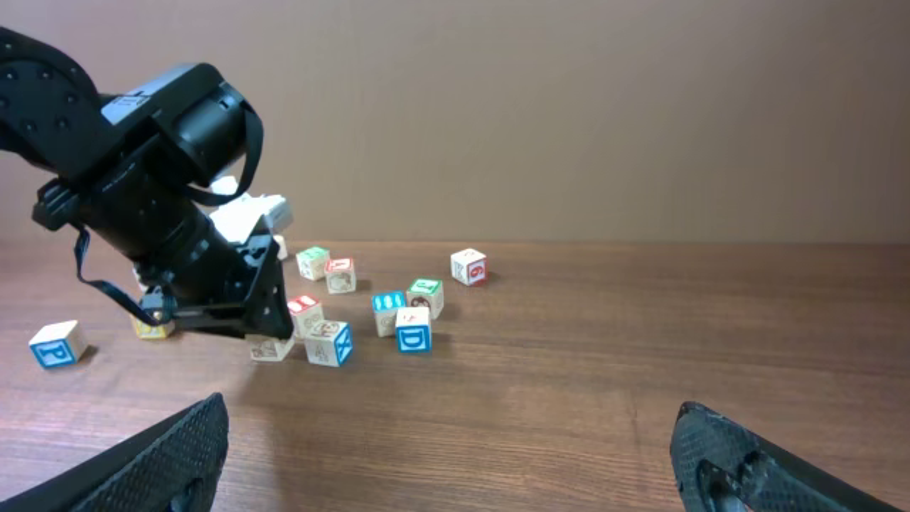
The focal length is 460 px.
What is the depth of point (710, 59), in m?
0.505
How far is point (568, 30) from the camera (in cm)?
51.4
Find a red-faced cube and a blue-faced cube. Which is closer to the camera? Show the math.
Red-faced cube: pixel (469, 260), depth ≈ 51.3 cm
Blue-faced cube: pixel (413, 320), depth ≈ 40.9 cm
Depths: 40.9 < 51.3
Closer: blue-faced cube
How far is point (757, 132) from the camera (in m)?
0.530
